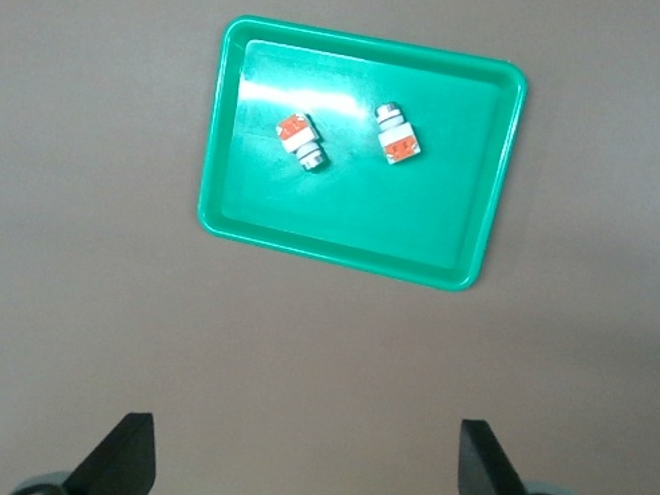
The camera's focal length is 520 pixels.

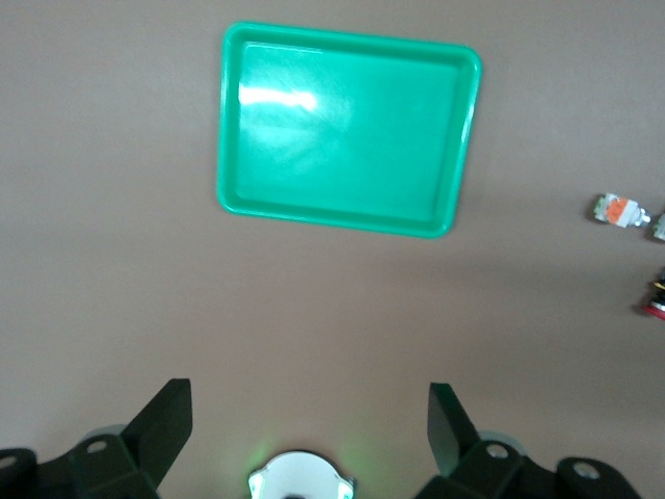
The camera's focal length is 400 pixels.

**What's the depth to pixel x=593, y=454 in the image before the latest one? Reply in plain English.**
That's 24.3 inches.

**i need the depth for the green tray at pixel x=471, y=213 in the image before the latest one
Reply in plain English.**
Looks like 23.2 inches.

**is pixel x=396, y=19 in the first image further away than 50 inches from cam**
Nope

